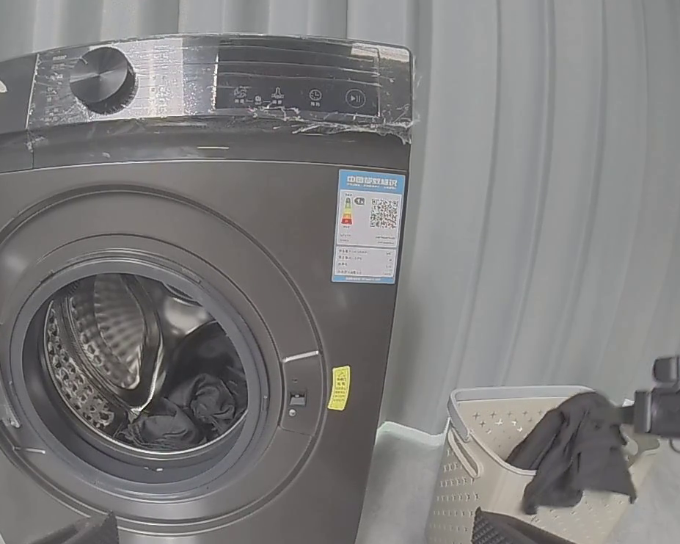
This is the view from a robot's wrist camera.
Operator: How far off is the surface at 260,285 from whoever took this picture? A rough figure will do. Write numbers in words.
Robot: Fifteen inches.
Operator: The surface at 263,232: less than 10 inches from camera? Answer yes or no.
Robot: No.
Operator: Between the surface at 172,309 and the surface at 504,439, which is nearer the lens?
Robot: The surface at 172,309.
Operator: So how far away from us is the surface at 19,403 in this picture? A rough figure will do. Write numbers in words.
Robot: Fourteen inches.
